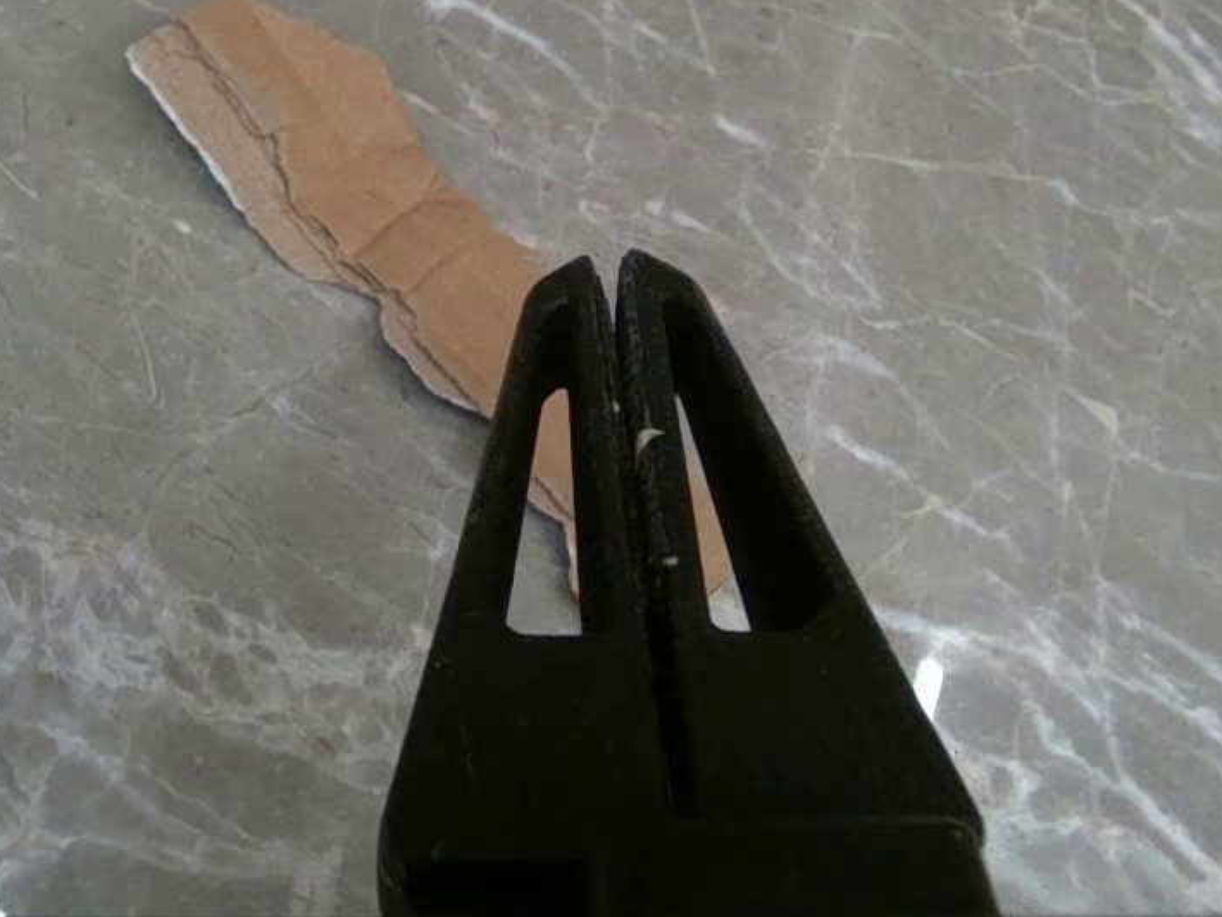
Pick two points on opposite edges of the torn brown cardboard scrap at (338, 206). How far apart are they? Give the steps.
True size ≈ 3.1 cm
Edge pixels: (279, 254), (420, 140)
Size in the image = √((420 − 279)² + (254 − 140)²) = 181 px
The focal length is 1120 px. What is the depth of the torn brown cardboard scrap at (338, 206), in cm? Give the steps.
Distance from the camera = focal length × true size ÷ size in the image = 1120 × 3.1 ÷ 181 = 19.2 cm
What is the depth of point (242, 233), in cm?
17.6
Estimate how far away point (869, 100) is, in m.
0.229
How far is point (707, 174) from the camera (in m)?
0.209
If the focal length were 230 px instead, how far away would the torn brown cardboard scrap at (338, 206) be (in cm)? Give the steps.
Distance from the camera = focal length × true size ÷ size in the image = 230 × 3.1 ÷ 181 = 3.9 cm
